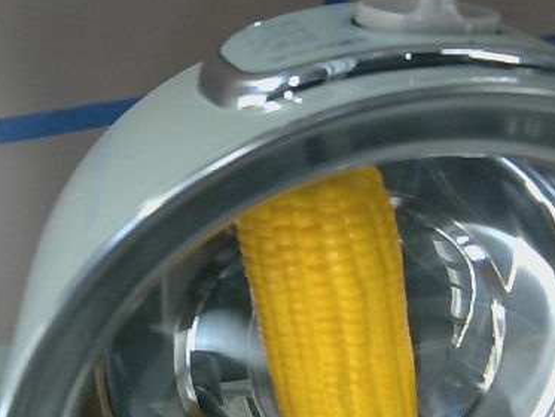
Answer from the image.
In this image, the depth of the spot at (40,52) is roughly 10.1 in.
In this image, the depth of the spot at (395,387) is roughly 8.8 in.
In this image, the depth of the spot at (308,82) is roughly 6.3 in.
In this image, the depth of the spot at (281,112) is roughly 6.0 in.
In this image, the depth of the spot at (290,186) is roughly 6.3 in.
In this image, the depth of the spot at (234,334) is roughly 10.2 in.
